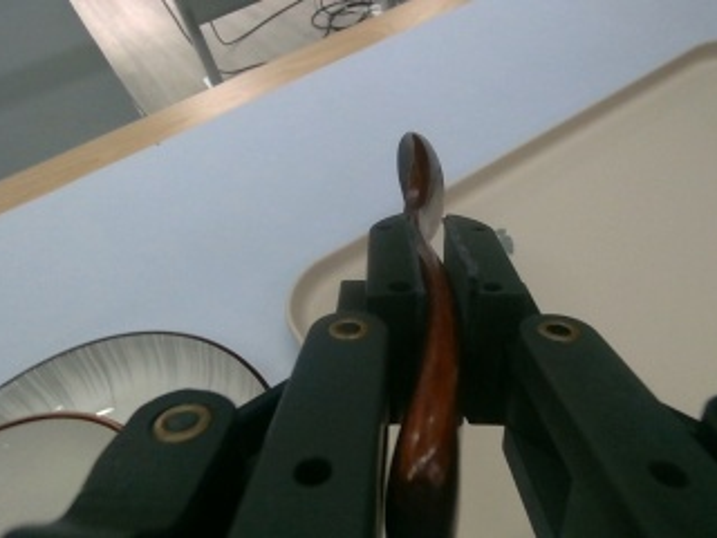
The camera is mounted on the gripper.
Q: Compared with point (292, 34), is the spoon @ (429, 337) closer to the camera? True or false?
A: true
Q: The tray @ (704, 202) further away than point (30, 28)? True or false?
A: false
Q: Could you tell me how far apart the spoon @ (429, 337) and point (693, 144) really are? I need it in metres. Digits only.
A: 0.295
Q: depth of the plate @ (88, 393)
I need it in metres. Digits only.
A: 0.240
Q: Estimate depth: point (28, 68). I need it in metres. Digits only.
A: 1.466
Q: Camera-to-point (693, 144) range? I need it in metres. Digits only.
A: 0.287
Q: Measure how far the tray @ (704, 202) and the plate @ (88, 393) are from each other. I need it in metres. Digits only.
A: 0.337
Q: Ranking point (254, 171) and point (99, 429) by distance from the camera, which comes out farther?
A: point (254, 171)
